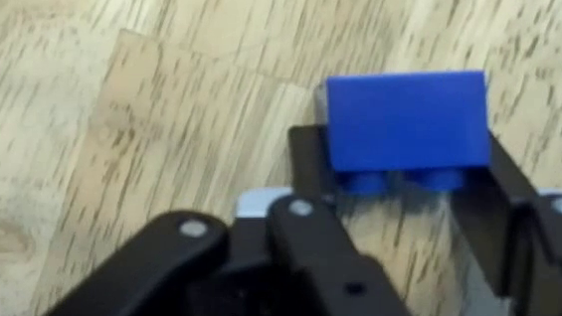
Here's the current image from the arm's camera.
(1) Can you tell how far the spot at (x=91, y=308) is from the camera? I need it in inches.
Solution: 4.0in or so.
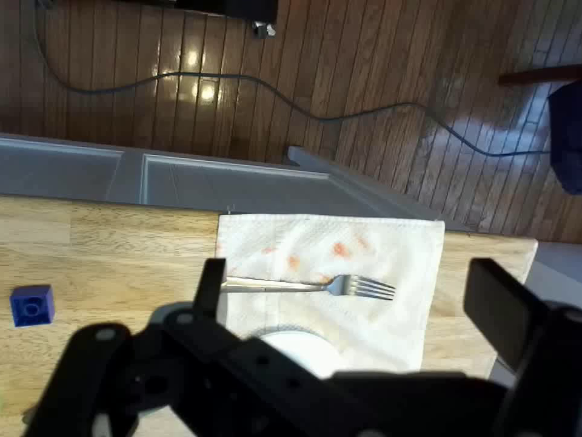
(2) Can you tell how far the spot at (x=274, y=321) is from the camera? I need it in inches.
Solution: 19.6in or so.
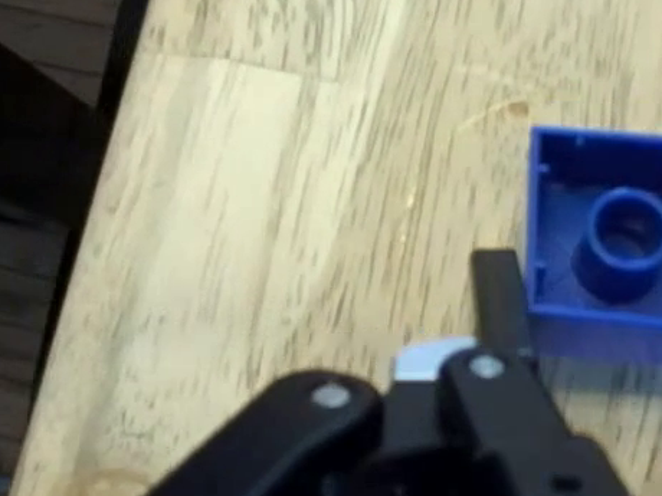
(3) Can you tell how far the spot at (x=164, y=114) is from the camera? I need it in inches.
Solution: 8.2in or so.
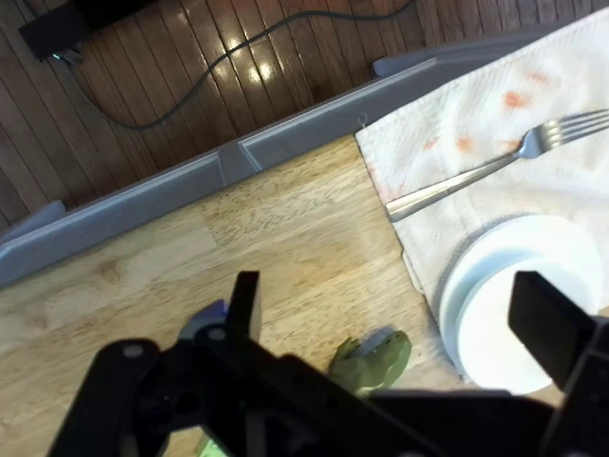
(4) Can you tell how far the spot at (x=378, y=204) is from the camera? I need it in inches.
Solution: 15.8in or so.
